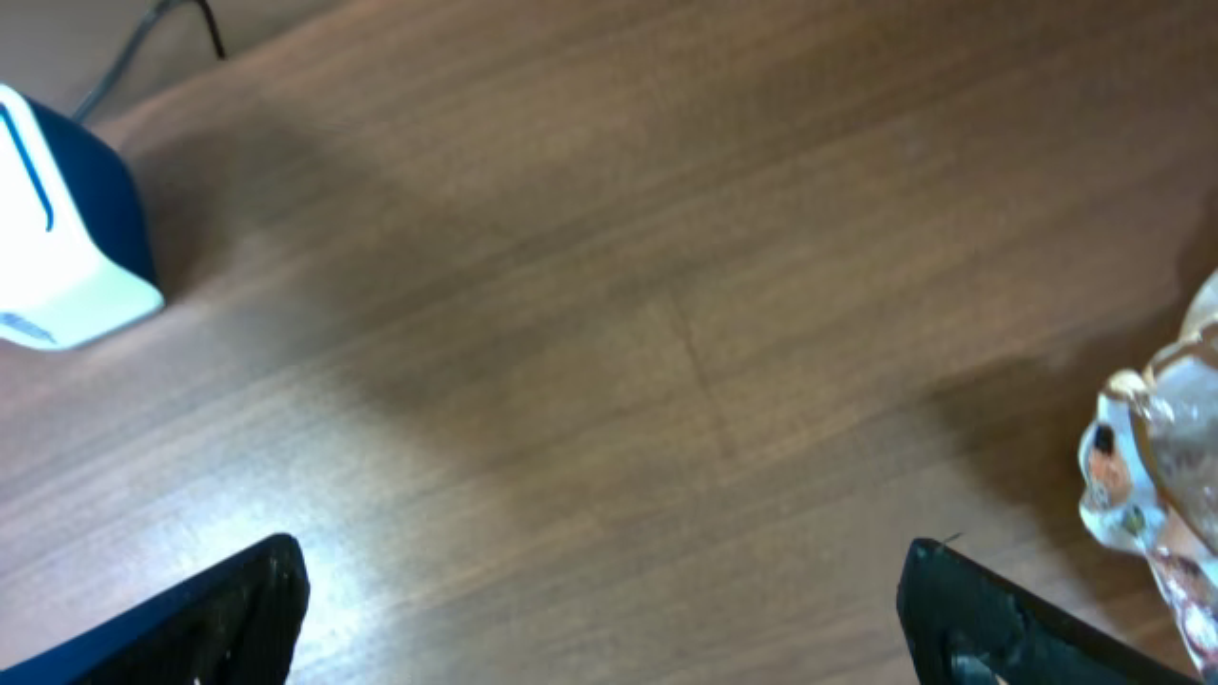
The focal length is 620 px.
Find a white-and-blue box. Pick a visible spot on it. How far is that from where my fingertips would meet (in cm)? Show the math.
Where the fingertips would meet: at (601, 568), depth ≈ 9.5 cm
White-and-blue box: at (56, 227), depth ≈ 32.4 cm
Forward = object depth - fingertip depth = 32.4 - 9.5 = 22.9 cm
Right of the fingertips ≈ -28.9 cm
Down from the fingertips ≈ -9.5 cm
Distance = √(forward² + right² + down²) = √(22.9² + (-28.9)² + (-9.5)²) = 38.1 cm
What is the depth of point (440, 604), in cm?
30.6
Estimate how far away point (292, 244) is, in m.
0.374
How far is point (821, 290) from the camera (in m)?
0.313
